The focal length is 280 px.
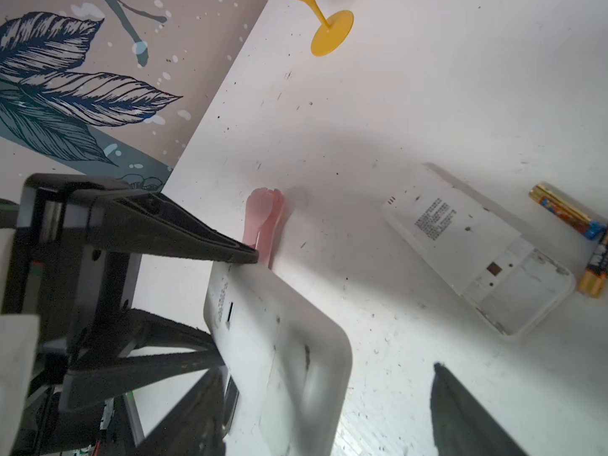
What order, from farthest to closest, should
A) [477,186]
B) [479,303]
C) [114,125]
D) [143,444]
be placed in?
[114,125] > [477,186] > [479,303] > [143,444]

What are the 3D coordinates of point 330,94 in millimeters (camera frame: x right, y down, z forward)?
(35, -163, 362)

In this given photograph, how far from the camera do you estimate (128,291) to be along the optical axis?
0.639 ft

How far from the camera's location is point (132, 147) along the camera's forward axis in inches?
24.37

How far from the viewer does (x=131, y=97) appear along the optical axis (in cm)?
58.9

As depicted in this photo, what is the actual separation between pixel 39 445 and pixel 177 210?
0.378 meters

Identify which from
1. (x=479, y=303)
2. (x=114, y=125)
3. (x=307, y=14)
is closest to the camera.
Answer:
(x=479, y=303)

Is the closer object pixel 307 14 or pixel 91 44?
pixel 307 14

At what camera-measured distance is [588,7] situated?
19.3cm

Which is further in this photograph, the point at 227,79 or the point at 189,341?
the point at 227,79

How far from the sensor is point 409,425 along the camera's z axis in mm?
187

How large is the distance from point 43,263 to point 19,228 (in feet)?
0.054

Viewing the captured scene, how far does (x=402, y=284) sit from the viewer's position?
22.0 centimetres

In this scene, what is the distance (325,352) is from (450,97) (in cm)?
24.6

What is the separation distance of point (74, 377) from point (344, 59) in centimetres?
38.8

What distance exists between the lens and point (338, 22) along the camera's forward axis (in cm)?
40.0

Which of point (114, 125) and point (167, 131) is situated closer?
point (114, 125)

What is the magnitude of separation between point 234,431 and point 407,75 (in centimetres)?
37.6

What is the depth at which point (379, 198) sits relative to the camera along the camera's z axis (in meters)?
0.260

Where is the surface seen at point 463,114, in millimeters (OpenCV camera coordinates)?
(139, -92, 232)

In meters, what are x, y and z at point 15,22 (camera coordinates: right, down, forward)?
(-0.448, -0.302, 0.474)

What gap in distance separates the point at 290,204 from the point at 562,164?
0.824ft

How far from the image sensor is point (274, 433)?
4.51 inches
